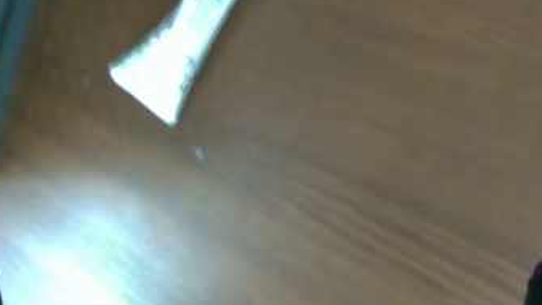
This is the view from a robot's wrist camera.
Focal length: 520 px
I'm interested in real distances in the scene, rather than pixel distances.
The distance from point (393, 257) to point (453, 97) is 0.121 meters.
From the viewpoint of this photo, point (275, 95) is 0.432 meters away.
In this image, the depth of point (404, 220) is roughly 0.379 meters.
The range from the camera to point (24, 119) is 0.589 meters.
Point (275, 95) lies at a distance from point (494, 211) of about 0.186 meters.
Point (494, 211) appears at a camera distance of 0.350 meters.
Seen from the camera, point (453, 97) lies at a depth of 0.364 meters.
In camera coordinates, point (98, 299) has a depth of 0.521 meters.
